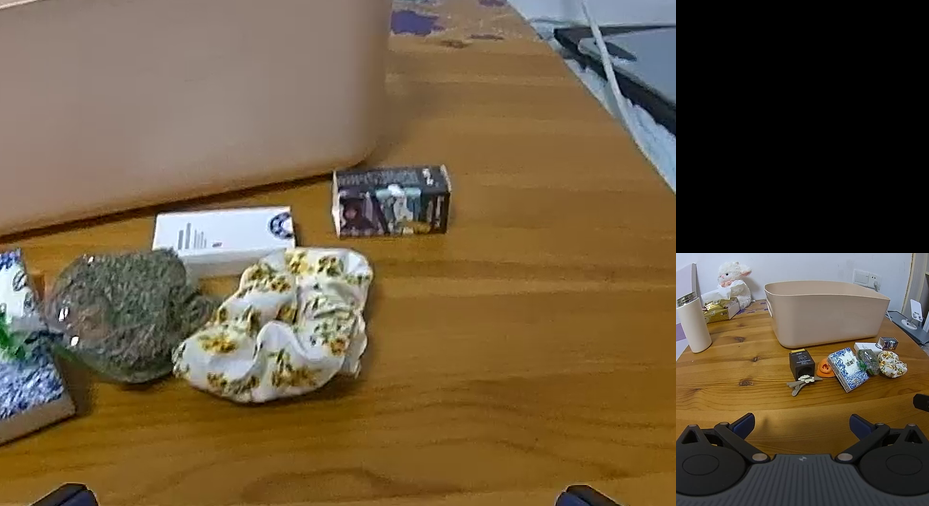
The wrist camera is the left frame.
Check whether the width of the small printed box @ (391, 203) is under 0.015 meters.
no

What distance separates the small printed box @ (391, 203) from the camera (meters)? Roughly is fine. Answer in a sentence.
It's 0.29 meters away.

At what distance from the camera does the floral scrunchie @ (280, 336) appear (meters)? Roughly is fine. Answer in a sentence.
It's 0.22 meters away.

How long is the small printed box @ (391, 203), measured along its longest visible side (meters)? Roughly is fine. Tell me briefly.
Estimated 0.05 meters.

